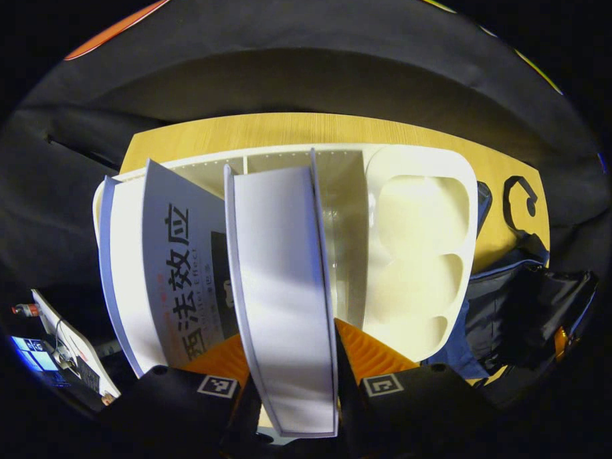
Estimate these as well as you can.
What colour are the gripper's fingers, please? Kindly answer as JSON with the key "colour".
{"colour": "orange"}

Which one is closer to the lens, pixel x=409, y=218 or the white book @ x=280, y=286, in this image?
The white book @ x=280, y=286.

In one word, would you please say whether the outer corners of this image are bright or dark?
Dark

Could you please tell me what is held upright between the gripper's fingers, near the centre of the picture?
It is a thick book with its page edges facing the camera.

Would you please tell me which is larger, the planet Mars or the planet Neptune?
Neptune is larger.

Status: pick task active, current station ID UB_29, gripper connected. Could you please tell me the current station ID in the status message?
It is UB_29.

